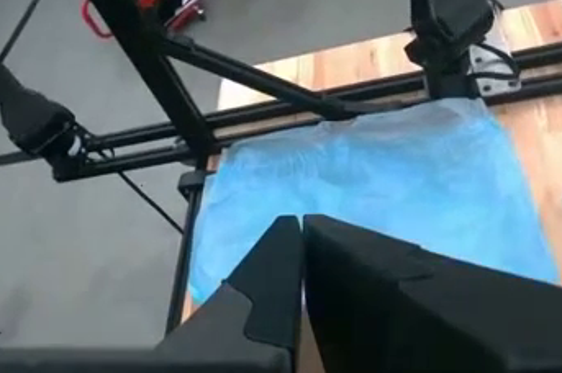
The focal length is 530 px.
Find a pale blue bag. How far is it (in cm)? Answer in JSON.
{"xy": [412, 172], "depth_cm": 64.5}
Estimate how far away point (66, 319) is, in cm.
171.6
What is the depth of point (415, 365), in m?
0.062
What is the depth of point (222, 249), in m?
0.666
